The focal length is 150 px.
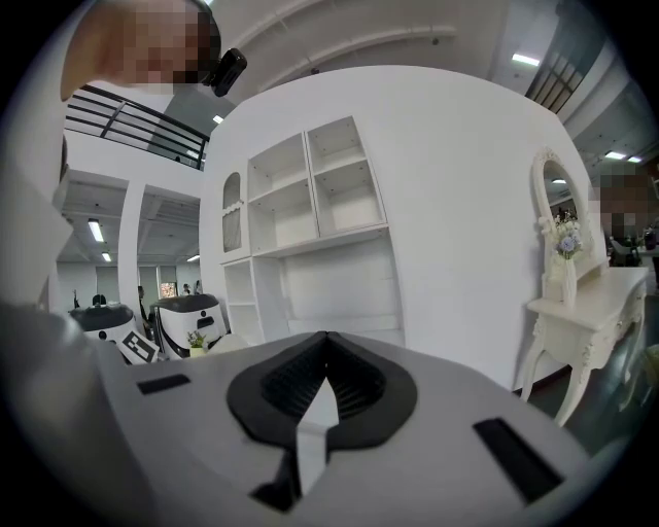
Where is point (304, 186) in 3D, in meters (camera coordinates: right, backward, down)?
(-0.131, -0.777, -0.379)

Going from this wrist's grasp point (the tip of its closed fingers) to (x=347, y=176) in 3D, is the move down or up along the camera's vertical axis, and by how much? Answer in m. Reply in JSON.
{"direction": "up", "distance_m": 0.467}

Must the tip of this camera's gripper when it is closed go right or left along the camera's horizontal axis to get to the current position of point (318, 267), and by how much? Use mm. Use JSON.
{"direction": "left", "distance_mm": 57}

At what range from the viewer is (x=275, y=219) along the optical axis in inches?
40.44

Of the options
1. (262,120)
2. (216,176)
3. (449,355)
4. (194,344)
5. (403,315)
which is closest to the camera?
(403,315)

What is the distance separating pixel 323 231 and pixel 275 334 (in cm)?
65.2

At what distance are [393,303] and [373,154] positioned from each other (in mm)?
864

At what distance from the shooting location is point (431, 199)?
69.7 cm

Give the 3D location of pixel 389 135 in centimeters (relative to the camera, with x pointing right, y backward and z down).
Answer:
(37.2, -77.0, -75.3)

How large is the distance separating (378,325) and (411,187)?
0.769m

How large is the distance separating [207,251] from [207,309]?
72.6 centimetres

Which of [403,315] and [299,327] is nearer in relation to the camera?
[403,315]

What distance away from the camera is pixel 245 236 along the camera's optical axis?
2.594 feet

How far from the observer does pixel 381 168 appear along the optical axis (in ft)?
2.598

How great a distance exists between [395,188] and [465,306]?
28.47 inches

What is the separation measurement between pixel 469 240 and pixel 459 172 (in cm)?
37.8

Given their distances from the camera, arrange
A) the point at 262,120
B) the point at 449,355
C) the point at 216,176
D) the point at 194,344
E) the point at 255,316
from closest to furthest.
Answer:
the point at 449,355
the point at 194,344
the point at 255,316
the point at 262,120
the point at 216,176

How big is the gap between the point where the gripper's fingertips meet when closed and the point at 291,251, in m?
0.760

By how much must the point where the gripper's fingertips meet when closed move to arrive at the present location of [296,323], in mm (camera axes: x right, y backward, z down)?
(-207, -848, 373)

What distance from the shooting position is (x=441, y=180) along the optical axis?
675 millimetres

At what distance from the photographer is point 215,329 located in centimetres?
109.9

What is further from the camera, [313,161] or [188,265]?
[188,265]

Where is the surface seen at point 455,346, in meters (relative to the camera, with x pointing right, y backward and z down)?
(0.681, -0.632, 0.475)

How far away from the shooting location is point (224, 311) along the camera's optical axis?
4.311 ft

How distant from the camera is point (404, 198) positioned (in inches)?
29.50

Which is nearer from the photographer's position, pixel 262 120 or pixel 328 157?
pixel 328 157

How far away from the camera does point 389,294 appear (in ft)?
2.626
